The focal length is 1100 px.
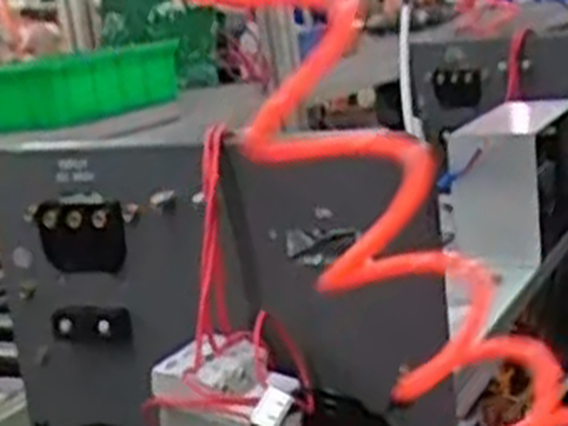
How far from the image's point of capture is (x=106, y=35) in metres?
1.744

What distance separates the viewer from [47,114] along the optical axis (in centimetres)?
130.4

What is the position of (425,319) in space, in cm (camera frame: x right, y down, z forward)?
(7.9, 6.0, 61.6)

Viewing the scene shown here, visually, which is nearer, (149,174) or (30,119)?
(149,174)

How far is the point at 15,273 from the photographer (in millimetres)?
754

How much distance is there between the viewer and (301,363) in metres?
0.661

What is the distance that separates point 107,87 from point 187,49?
0.886 ft

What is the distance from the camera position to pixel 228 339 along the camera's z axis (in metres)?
0.647

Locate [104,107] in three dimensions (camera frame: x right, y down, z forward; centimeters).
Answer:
(-22.2, -13.0, 138.1)

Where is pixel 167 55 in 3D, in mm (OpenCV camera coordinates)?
(-147, -199, 1417)

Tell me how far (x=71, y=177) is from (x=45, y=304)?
9.3 cm

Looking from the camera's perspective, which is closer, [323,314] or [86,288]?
[323,314]

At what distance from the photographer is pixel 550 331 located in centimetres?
123.8

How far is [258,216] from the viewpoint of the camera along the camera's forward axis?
66.9cm

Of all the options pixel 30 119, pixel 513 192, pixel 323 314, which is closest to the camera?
pixel 323 314

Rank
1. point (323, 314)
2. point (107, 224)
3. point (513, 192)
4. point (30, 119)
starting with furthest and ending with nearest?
point (30, 119), point (513, 192), point (107, 224), point (323, 314)

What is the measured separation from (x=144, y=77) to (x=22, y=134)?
186 mm

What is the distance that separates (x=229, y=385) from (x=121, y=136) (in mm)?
743

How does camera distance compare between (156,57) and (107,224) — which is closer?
(107,224)

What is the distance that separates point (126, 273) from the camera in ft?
2.363

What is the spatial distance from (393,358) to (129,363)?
0.195 metres

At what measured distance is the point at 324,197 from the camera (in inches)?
24.93

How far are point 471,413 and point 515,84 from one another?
0.616 m
